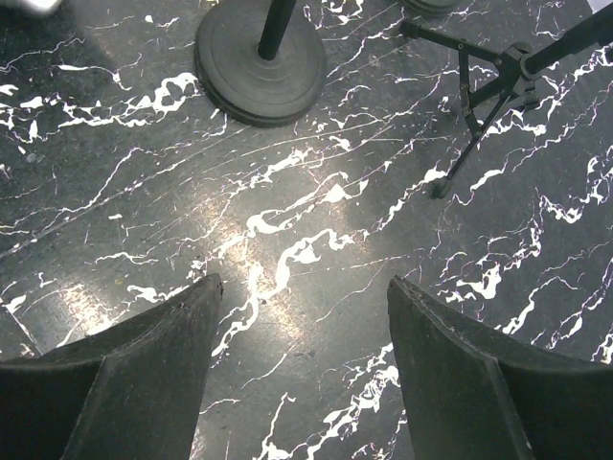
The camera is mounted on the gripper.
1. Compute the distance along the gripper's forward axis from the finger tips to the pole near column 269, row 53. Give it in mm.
In the gripper's forward direction, the gap from the tips to the pole near column 269, row 53 measures 226mm.
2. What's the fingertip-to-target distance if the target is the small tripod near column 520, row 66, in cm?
Right now, the small tripod near column 520, row 66 is 28.6cm from the gripper tips.
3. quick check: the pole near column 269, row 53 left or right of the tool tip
To grasp the pole near column 269, row 53, the jaws have to slide left.
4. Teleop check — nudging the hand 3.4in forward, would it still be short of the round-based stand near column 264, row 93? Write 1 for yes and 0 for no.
1
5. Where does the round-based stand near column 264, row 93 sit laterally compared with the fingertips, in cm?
Measured left/right from the fingertips, the round-based stand near column 264, row 93 sits 3.4cm left.
